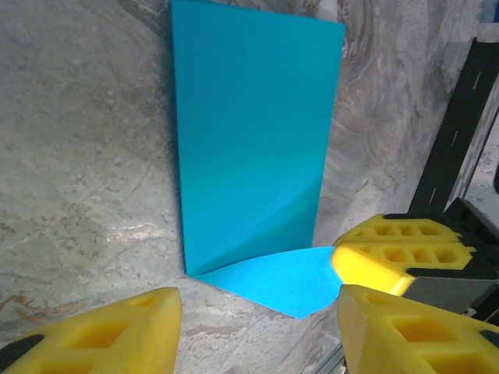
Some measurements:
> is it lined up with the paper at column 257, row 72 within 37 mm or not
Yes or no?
no
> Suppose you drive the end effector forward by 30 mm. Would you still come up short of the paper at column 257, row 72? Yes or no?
yes
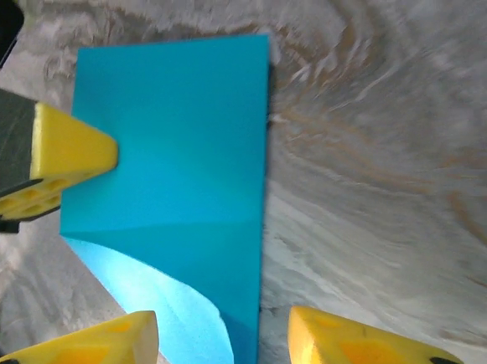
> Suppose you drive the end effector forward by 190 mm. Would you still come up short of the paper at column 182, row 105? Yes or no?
no
